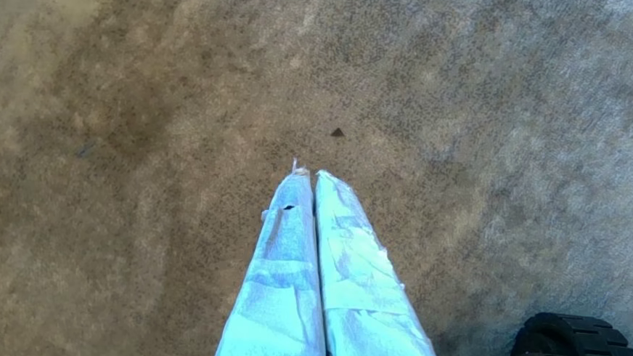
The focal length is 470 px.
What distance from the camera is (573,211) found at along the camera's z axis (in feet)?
1.888

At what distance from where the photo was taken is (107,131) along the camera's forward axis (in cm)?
51.3

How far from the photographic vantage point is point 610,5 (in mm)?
576

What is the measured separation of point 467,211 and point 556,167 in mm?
115

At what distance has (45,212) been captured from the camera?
50.5cm

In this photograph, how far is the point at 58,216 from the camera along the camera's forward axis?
507mm

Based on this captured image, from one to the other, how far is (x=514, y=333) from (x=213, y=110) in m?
0.439

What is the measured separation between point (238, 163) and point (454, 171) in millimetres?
247

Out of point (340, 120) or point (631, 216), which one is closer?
point (340, 120)

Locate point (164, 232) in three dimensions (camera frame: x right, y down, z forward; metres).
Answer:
(-0.176, 0.062, 0.522)

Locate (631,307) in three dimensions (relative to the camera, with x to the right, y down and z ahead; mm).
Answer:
(372, 155, 586)

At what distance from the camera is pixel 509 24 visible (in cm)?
56.3

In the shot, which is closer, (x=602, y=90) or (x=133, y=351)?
(x=133, y=351)

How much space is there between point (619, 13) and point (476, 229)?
289 millimetres

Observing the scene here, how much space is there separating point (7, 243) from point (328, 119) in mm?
396

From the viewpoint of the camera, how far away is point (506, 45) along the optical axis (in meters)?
0.563

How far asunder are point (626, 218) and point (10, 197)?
2.346ft

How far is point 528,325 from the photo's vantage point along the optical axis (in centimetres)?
55.0

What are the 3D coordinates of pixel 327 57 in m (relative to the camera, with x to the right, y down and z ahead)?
(0.010, -0.135, 0.541)

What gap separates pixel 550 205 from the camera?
0.572 meters

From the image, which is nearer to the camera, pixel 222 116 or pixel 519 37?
pixel 222 116
